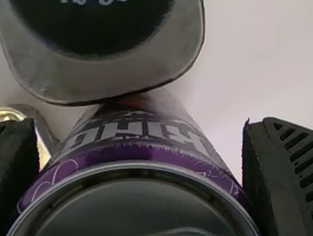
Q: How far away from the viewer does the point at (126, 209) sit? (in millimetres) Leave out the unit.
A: 90
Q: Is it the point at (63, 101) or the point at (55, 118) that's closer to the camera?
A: point at (63, 101)
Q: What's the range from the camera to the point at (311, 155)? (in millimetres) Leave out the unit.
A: 99
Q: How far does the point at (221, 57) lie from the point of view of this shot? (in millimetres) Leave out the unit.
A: 271
